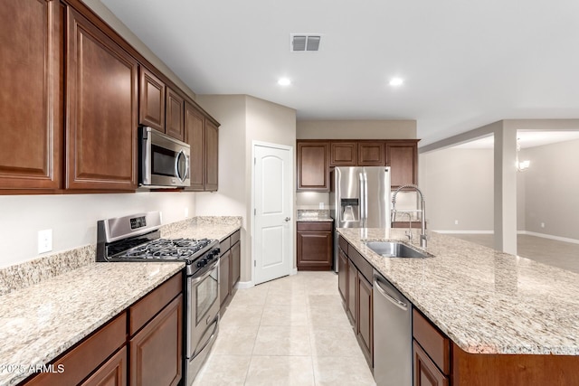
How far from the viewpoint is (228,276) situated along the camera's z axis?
3.05 metres

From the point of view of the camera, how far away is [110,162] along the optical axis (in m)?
1.55

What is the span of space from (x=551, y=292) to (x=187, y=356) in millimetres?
2076

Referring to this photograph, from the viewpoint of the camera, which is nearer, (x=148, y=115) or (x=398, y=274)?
(x=398, y=274)

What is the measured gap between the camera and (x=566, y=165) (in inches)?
283

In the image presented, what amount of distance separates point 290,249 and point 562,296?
135 inches

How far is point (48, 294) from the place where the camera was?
1.23 m

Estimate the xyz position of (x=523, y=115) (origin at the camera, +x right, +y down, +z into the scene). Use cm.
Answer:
(420, -140, 479)

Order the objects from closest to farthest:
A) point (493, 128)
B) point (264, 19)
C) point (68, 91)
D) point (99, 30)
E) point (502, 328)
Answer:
point (502, 328), point (68, 91), point (99, 30), point (264, 19), point (493, 128)

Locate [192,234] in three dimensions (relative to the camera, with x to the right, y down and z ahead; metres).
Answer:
(-1.05, 0.45, 2.87)

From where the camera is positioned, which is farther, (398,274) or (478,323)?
(398,274)

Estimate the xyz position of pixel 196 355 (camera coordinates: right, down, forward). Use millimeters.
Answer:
(-677, 1189, 1947)

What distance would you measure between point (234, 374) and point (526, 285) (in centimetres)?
195

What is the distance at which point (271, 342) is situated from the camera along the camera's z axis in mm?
2432

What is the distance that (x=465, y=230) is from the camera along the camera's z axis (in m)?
8.46

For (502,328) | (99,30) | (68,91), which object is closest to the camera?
(502,328)

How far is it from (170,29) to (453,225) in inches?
358

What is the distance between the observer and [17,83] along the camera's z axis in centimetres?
101

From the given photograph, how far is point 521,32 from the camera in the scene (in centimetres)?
229

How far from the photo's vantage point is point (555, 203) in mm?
7496

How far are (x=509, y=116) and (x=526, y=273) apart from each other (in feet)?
15.5

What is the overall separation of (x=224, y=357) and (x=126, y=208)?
151cm

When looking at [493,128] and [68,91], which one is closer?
[68,91]
